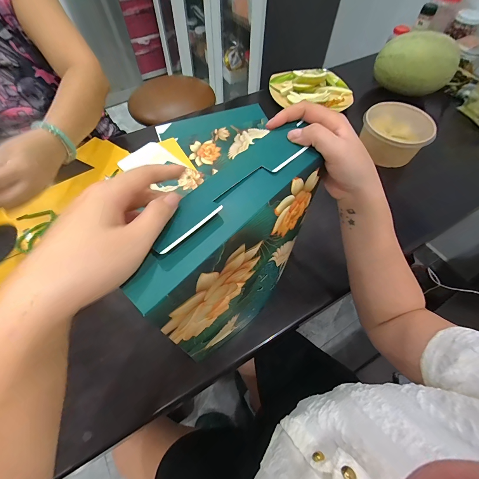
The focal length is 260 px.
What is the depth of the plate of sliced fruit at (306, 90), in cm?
73.0
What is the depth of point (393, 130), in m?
0.54
